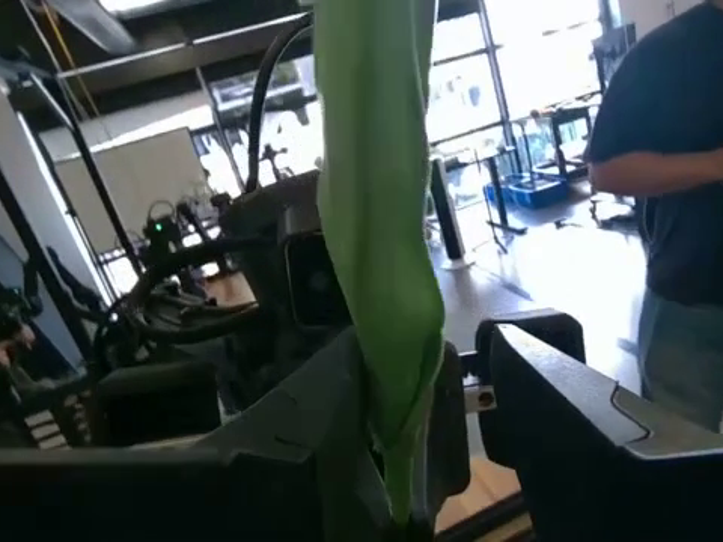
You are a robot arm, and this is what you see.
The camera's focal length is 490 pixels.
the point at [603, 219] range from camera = 150.0 inches
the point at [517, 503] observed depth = 23.7 inches
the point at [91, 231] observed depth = 161.1 inches
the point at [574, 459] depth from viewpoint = 2.7 inches
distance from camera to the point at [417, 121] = 2.8 inches
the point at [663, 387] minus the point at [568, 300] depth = -69.1 inches
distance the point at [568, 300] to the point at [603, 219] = 53.7 inches
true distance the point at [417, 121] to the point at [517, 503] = 25.4 inches
